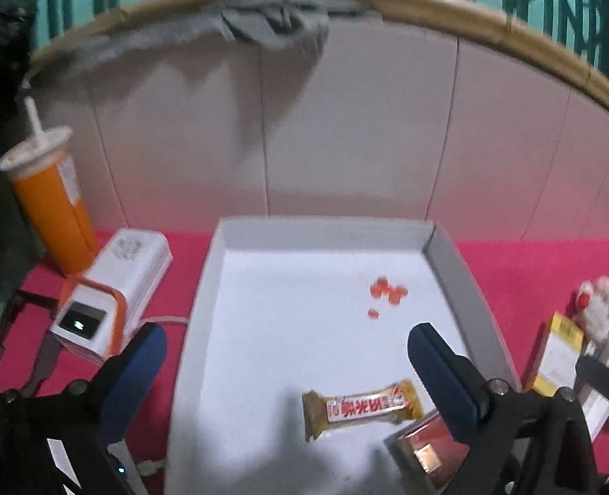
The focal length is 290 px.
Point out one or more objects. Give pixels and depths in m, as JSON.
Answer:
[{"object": "white tray", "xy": [460, 281], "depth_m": 0.267}]

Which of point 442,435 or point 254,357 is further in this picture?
point 254,357

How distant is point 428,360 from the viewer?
0.303 ft

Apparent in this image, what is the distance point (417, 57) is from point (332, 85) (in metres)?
0.092

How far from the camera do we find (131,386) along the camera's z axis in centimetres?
7.3

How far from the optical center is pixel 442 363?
0.084 metres

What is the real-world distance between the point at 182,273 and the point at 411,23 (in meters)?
0.372

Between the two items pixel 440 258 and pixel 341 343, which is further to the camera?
pixel 440 258

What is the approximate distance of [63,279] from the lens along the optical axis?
0.862 ft

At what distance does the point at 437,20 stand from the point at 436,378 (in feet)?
1.084

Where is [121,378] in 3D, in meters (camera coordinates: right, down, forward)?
(-0.056, 0.041, 0.069)

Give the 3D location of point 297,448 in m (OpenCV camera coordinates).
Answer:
(-0.003, 0.143, 0.168)

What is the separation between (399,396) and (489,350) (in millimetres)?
104

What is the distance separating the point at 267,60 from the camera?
0.730ft

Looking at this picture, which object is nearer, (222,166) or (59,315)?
(59,315)

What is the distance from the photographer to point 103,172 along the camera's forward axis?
28.2 cm

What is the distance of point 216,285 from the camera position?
0.272m

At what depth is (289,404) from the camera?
0.640 feet
